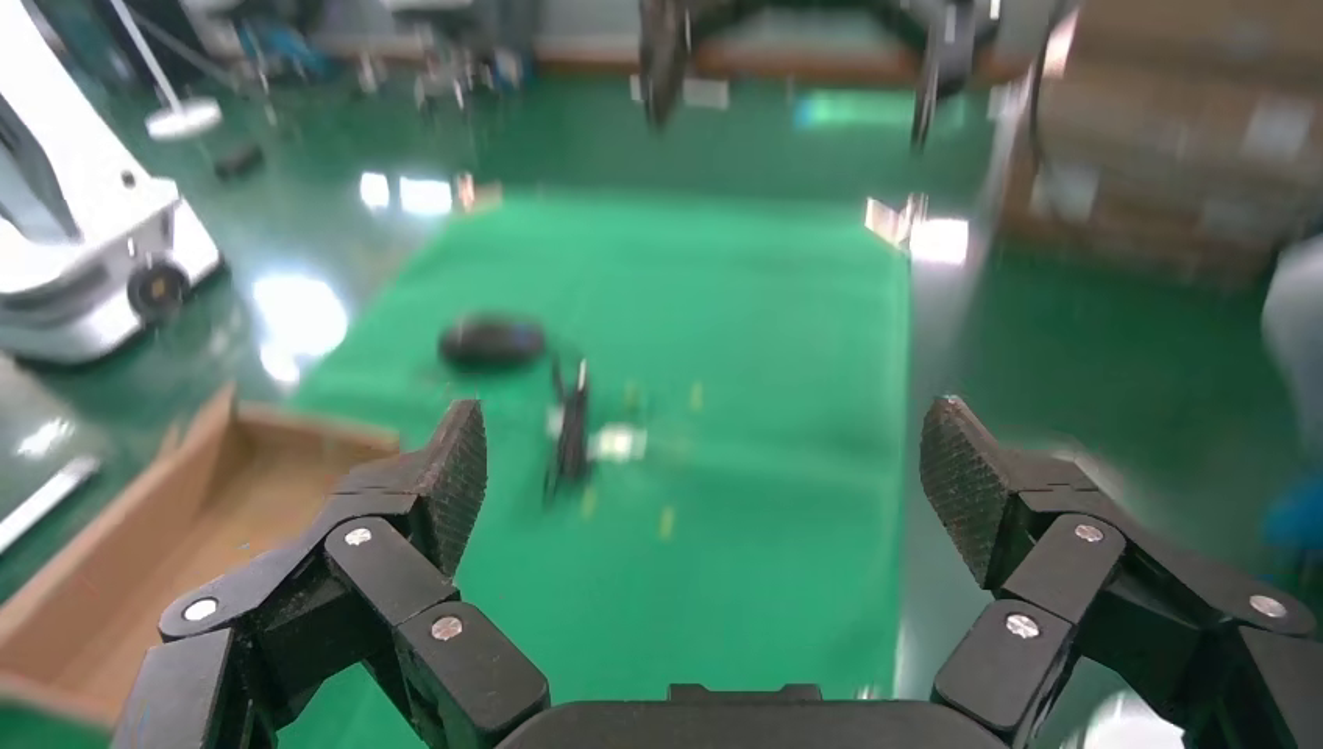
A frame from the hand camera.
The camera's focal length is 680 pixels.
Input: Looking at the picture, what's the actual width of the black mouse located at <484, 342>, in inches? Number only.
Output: 2.1
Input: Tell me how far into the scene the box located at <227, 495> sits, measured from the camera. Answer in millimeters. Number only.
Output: 581
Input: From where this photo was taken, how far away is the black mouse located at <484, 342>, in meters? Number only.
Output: 0.674
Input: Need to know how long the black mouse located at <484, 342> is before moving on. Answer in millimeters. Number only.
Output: 108
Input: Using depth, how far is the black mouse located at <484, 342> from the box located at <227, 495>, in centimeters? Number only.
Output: 25.9
